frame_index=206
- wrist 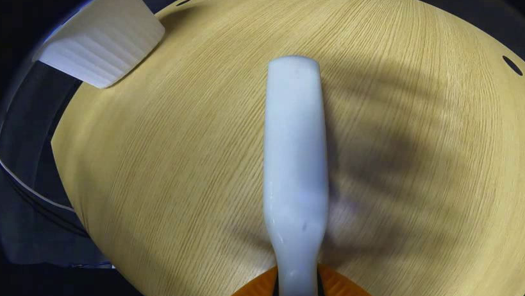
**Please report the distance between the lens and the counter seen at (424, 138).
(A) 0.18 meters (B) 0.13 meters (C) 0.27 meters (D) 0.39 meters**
(B)

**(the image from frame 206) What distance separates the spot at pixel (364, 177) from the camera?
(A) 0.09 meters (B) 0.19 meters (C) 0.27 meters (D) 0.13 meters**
(D)

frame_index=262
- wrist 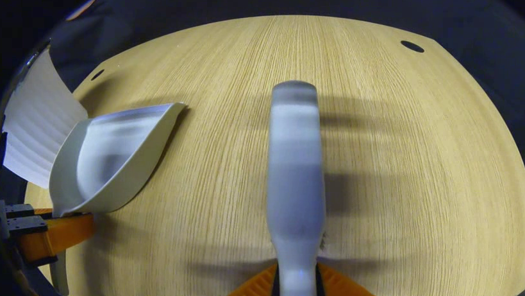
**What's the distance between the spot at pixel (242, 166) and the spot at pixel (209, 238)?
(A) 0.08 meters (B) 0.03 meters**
(A)

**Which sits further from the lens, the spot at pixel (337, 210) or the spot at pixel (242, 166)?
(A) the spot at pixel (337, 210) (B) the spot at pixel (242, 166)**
(B)

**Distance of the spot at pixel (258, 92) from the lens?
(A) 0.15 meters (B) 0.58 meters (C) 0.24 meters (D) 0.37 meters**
(C)

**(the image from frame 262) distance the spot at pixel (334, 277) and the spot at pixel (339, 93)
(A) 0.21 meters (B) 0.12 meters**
(A)

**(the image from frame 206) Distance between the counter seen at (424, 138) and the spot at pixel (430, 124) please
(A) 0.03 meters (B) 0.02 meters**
(B)

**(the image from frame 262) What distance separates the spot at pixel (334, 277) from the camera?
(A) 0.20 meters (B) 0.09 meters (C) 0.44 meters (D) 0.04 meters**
(B)

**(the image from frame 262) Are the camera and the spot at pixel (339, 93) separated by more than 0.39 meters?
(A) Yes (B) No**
(B)

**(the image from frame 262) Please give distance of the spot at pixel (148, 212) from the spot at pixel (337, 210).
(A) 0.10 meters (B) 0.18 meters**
(B)

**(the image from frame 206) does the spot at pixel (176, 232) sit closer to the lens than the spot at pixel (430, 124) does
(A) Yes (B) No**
(B)

